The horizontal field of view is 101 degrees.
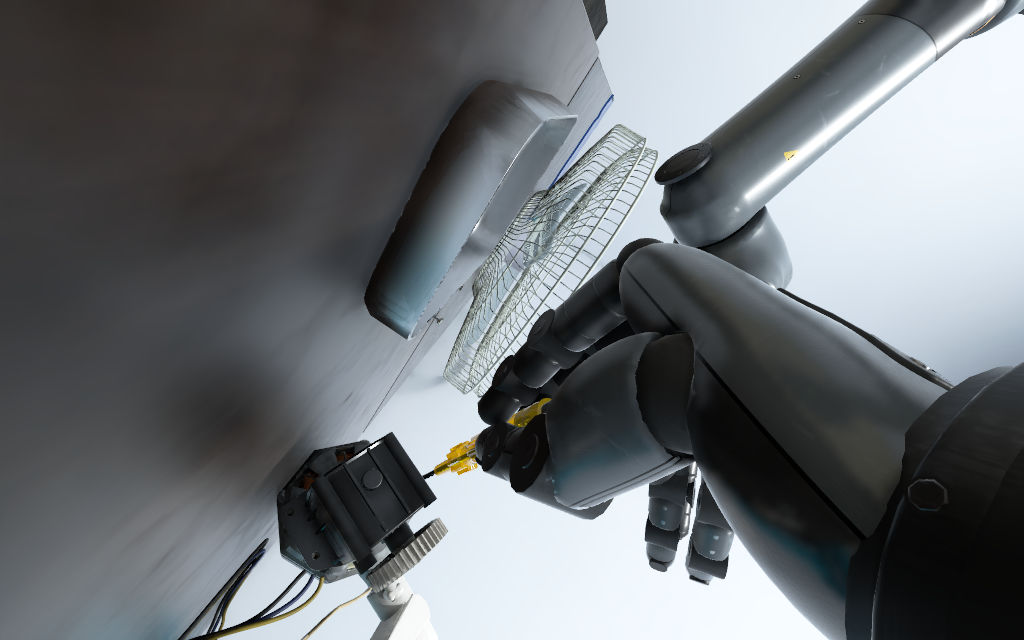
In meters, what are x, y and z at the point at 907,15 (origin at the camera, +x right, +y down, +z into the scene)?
(0.264, -0.204, 0.285)

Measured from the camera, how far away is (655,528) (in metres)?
0.217

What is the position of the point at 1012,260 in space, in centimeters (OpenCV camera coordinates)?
(169.8, -20.2, 144.6)

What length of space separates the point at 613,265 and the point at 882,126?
1.795 metres

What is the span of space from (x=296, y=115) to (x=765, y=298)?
0.085 meters

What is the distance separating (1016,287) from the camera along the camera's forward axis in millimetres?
1476

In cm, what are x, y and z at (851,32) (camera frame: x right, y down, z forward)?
(23.6, -20.0, 29.6)

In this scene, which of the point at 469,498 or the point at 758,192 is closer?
the point at 758,192

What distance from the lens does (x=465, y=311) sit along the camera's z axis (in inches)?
37.06

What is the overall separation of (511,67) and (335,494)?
18.3 centimetres

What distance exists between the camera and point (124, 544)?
9.9 centimetres

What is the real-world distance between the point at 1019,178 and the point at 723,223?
1.830m

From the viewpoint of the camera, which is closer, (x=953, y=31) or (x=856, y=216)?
(x=953, y=31)

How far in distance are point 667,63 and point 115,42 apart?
1713mm

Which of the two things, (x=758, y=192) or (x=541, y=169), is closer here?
(x=541, y=169)

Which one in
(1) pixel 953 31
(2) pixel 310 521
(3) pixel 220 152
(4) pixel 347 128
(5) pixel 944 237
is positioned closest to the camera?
(3) pixel 220 152

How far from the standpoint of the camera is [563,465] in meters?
0.101

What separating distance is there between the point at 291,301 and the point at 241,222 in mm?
37

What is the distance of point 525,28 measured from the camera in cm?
12.7

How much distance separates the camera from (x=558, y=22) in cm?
15.7

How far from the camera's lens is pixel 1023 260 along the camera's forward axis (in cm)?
143.9

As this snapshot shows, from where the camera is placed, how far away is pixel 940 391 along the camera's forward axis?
60mm

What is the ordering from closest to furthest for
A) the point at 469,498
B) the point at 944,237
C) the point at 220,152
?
the point at 220,152, the point at 469,498, the point at 944,237
